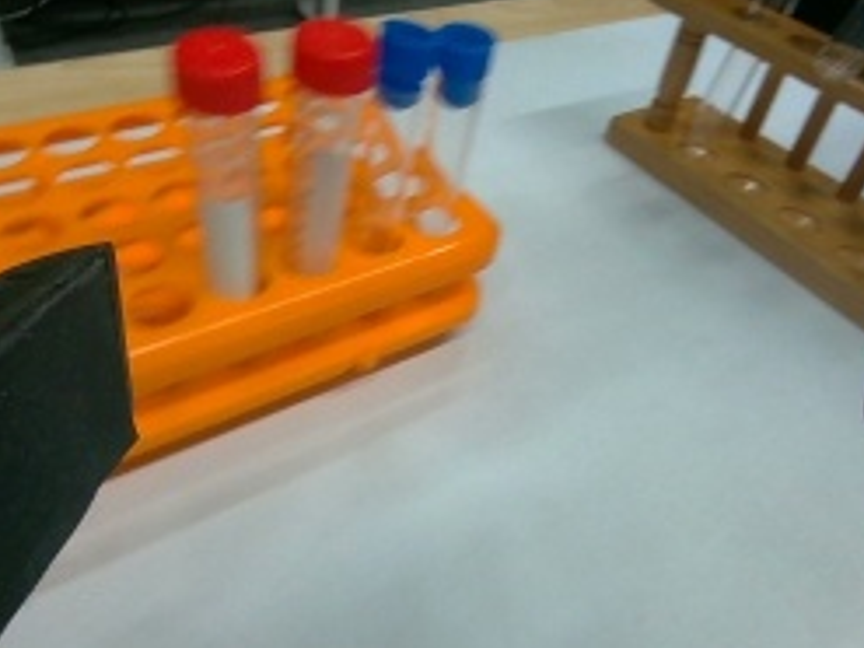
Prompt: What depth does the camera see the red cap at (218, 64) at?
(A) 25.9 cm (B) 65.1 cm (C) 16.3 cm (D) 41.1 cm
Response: (C)

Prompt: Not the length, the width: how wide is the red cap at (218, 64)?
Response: 1.7 cm

